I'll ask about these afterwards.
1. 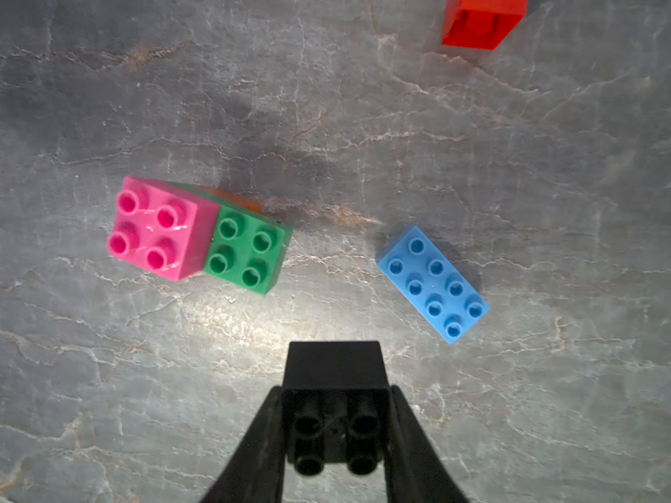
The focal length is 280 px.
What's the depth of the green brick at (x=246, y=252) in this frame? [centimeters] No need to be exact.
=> 13
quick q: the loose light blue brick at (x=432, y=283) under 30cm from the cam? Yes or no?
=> Yes.
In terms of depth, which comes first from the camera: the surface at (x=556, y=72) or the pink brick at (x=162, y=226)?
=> pink brick at (x=162, y=226)
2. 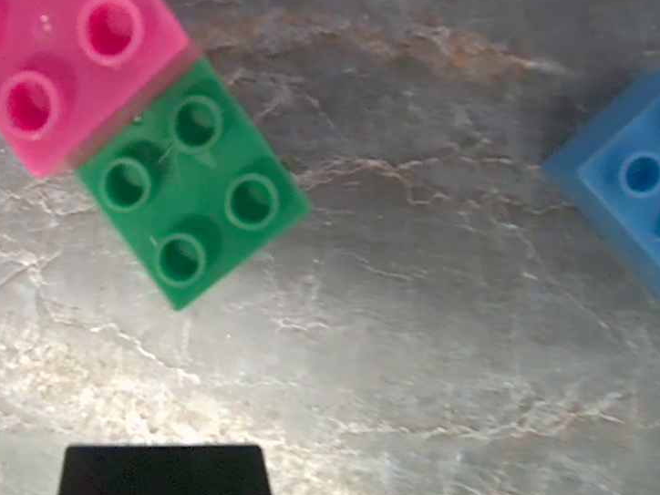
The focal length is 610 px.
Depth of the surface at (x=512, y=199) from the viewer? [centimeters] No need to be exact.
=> 18
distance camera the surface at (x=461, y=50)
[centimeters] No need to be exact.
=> 17
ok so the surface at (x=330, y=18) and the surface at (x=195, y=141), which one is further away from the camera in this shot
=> surface at (x=330, y=18)
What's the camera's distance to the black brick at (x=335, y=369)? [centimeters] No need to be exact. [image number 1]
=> 9
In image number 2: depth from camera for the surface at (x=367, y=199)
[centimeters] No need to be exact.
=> 17
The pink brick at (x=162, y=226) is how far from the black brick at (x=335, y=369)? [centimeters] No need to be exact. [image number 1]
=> 8
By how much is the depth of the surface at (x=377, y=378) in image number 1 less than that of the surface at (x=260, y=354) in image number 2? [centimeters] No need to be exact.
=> 9
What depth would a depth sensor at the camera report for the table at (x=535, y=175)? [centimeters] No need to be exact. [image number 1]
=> 17
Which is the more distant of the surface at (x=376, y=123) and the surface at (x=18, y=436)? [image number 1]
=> surface at (x=18, y=436)
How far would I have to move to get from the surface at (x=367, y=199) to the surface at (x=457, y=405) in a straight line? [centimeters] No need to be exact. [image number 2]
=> 6
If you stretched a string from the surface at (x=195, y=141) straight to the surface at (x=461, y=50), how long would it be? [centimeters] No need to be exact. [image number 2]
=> 9
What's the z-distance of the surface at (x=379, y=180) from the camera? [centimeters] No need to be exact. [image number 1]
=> 18
